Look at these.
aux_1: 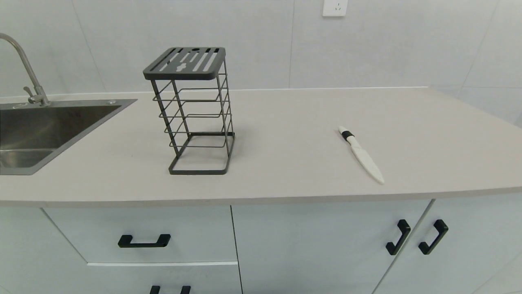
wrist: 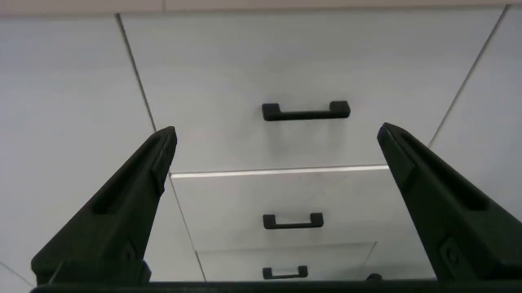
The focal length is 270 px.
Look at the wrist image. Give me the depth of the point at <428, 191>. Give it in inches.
3.7
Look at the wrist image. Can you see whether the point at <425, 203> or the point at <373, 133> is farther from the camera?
point at <373, 133>
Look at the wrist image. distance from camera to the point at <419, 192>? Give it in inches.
4.0
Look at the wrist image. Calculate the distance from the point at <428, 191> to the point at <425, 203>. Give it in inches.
0.2
